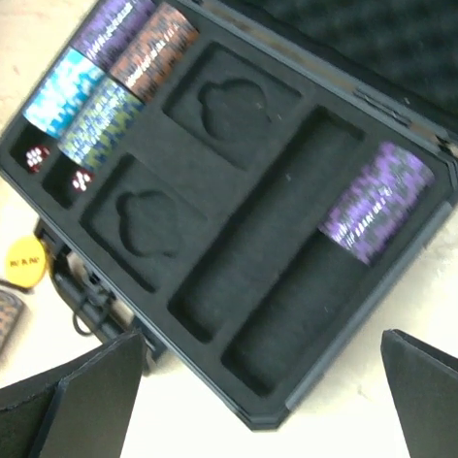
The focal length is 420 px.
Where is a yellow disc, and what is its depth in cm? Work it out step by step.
Position in the image: (26, 259)
Edges: (26, 237), (26, 287)
Apparent span = 287 - 237 = 50 px
Physical span ≈ 4.8 cm
Depth = focal length * physical span / apparent span = 420 * 4.8 / 50 = 40.3 cm
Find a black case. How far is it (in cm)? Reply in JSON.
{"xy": [411, 69], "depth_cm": 25.6}
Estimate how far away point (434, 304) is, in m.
0.290
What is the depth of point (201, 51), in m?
0.318
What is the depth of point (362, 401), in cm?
29.3
